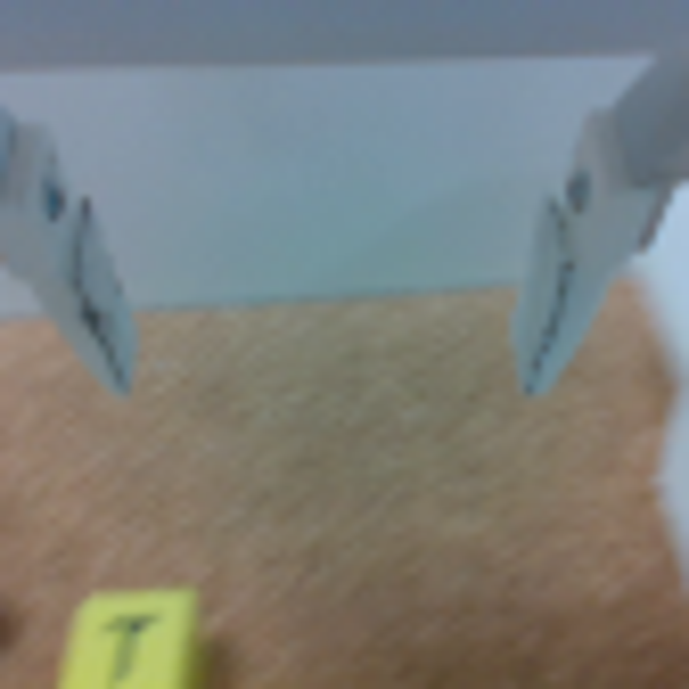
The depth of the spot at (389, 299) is 0.349 metres.
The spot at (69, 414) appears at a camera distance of 0.308 metres.
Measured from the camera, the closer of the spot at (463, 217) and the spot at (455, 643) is the spot at (455, 643).
